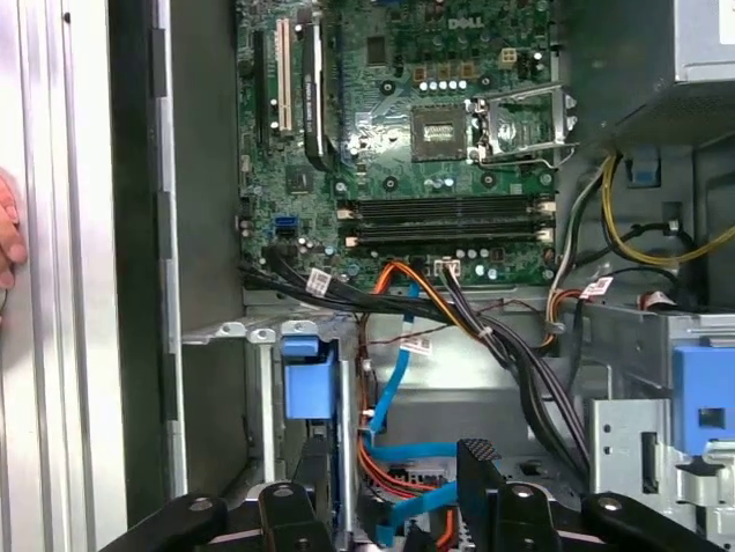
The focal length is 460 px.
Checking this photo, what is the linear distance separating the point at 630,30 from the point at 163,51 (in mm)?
242

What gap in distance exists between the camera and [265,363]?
227 mm

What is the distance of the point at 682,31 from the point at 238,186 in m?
0.294

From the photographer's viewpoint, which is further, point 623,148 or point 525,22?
point 525,22

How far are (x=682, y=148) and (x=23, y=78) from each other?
1.808 feet

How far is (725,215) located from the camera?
0.320 m

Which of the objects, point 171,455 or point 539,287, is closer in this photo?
point 171,455

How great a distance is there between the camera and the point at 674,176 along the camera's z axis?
0.353 meters

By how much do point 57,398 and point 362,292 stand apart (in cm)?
30.8

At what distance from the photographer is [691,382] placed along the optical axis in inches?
7.73

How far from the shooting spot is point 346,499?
23.2 centimetres

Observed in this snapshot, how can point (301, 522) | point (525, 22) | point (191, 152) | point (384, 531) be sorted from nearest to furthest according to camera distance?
point (301, 522)
point (384, 531)
point (191, 152)
point (525, 22)

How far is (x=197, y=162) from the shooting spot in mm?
285

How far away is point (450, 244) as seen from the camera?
1.153 ft

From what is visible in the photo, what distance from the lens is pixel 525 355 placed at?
0.284 m

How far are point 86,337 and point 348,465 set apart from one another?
294 millimetres

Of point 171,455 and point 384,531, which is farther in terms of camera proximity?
point 171,455

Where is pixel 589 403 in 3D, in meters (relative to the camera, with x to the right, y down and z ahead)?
(0.103, 0.059, 0.211)

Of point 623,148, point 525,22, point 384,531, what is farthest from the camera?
point 525,22

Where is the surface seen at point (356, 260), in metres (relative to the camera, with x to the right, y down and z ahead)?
(-0.009, -0.012, 0.360)

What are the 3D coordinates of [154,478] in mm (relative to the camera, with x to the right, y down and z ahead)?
(-100, 95, 211)

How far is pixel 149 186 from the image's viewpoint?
21.0 cm

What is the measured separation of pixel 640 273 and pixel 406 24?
26.1cm
